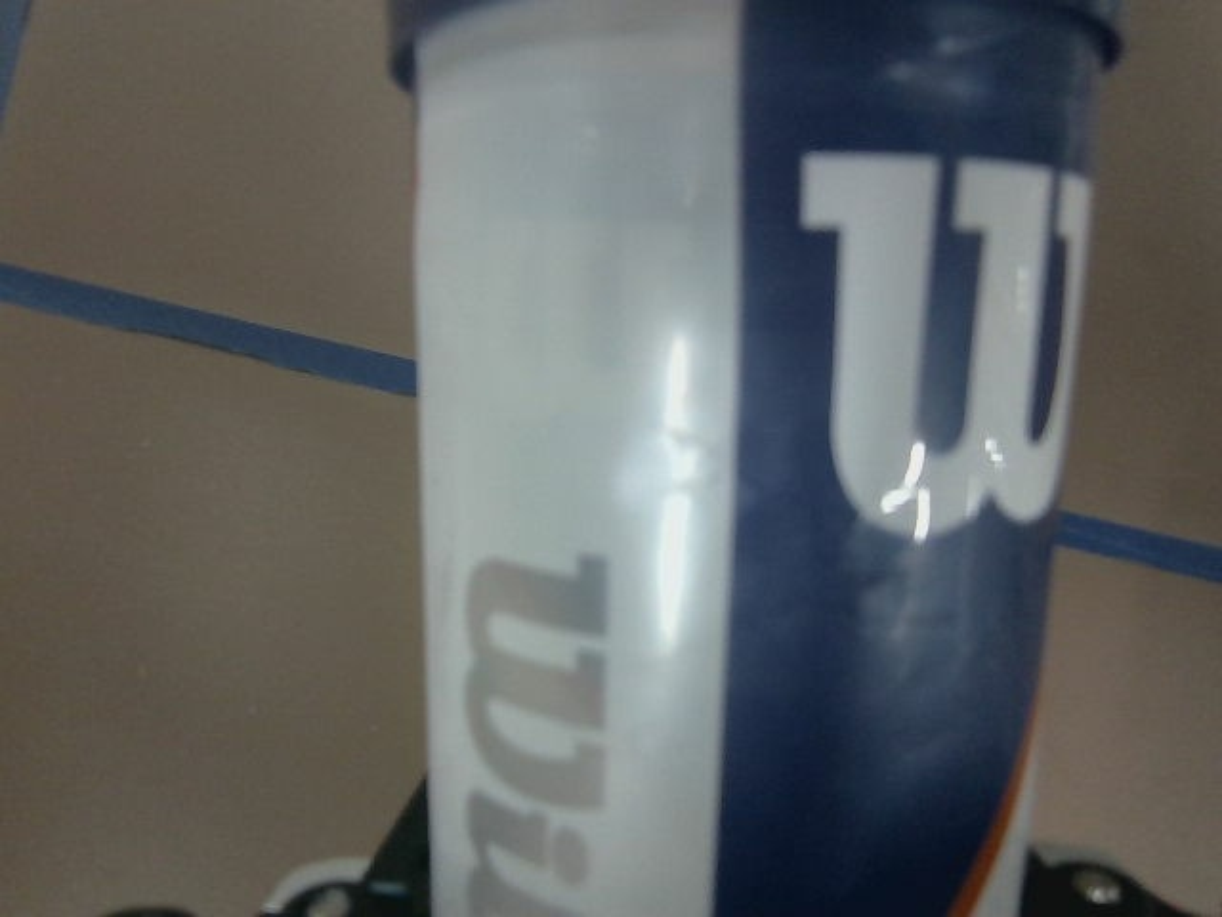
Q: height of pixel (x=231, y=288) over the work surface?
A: Its height is 0.0 centimeters.
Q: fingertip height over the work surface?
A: The tips are 8.5 centimeters up.
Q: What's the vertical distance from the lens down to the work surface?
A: It's 24.5 centimeters up.
